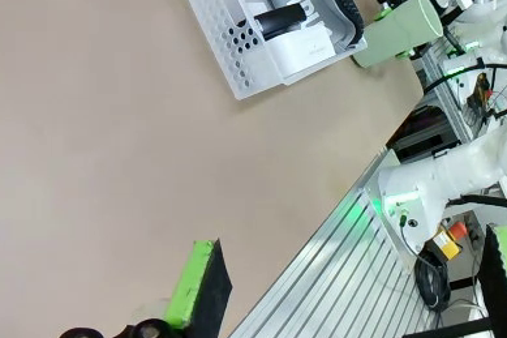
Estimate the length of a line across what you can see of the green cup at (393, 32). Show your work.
True size ≈ 7.1 cm
Endpoints: (385, 16), (403, 52)
Size in the image = sqrt((403 - 385)^2 + (52 - 16)^2) = 40 px
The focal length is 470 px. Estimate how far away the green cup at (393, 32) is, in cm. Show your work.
Distance from the camera = focal length * true size / size in the image = 470 * 7.1 / 40 = 83.4 cm
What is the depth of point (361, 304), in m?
0.836
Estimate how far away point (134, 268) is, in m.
0.347
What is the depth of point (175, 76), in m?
0.473
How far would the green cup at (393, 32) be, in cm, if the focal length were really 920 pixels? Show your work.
Distance from the camera = focal length * true size / size in the image = 920 * 7.1 / 40 = 163.3 cm
